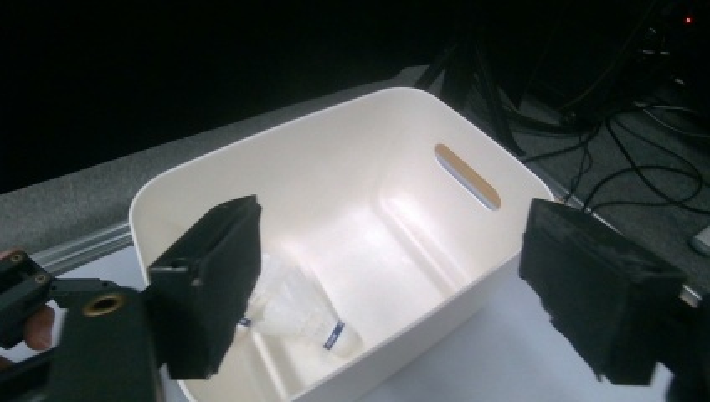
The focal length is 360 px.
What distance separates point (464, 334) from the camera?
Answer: 335 millimeters.
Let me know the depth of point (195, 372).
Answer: 69 millimeters.
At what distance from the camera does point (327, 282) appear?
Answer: 362 millimeters.
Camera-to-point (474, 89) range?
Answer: 1490 millimeters.
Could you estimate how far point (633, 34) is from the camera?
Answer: 1077 millimeters.
